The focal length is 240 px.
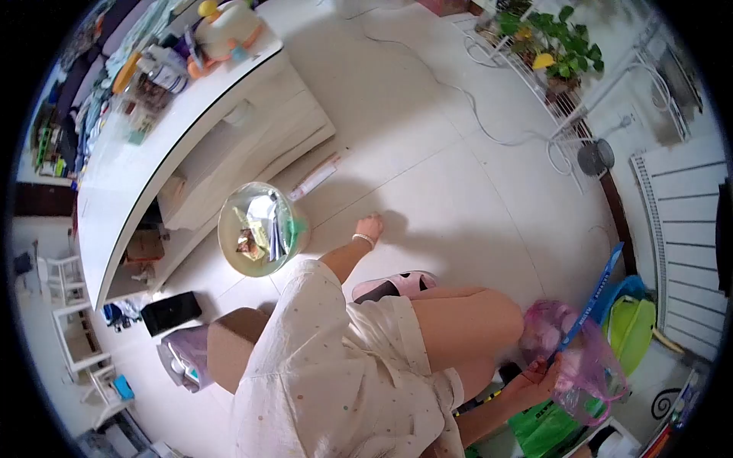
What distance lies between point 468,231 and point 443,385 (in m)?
0.46

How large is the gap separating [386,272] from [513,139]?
630 millimetres

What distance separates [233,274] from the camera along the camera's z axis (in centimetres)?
80.4

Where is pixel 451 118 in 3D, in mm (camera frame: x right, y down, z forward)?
(264, -397, 675)

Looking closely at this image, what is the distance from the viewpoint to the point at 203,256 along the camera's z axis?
2.674 ft

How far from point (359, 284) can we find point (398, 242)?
7.01 inches

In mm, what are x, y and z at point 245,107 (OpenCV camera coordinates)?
(-280, -293, 412)

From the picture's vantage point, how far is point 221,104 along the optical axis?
309 millimetres

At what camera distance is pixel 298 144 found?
2.066 ft

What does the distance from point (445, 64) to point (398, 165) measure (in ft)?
1.52

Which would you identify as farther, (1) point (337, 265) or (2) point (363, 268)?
(2) point (363, 268)

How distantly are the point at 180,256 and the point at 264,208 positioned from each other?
1.724ft

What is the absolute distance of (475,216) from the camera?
0.69m

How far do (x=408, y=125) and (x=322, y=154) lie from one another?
0.967 feet

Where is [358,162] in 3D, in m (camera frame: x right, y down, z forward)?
(-0.041, -0.238, 0.709)

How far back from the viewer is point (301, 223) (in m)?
0.73

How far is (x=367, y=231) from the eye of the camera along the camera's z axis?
0.61m

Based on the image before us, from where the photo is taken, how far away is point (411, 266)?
706 millimetres

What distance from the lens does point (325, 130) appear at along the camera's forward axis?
644 mm
